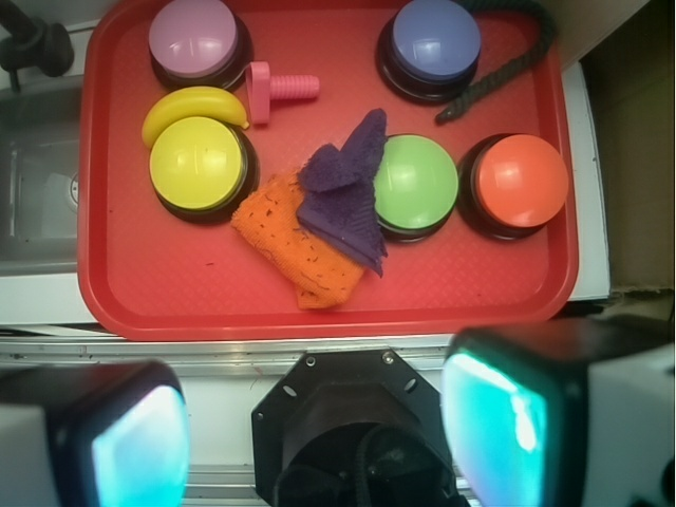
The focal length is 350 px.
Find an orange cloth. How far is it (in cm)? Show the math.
Pixel: (324, 275)
Opposite edges: (258, 191), (346, 299)
Apparent size = √((346 - 258)² + (299 - 191)²) = 139 px
True size ≈ 10.0 cm
Distance from the camera = focal length × true size / apparent size = 350 × 10.0 / 139 = 25.2 cm
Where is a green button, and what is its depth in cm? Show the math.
Pixel: (416, 179)
Opposite edges: (416, 135), (416, 228)
Apparent size = 228 - 135 = 93 px
True size ≈ 6.9 cm
Distance from the camera = focal length × true size / apparent size = 350 × 6.9 / 93 = 26.0 cm
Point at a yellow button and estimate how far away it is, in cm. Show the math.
Pixel: (195, 155)
Opposite edges: (192, 117), (200, 210)
Apparent size = √((200 - 192)² + (210 - 117)²) = 93 px
True size ≈ 6.9 cm
Distance from the camera = focal length × true size / apparent size = 350 × 6.9 / 93 = 26.0 cm
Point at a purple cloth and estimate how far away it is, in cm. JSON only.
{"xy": [336, 211], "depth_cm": 25.3}
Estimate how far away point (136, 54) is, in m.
0.29
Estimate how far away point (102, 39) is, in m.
0.28
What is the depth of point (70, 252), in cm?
28.2
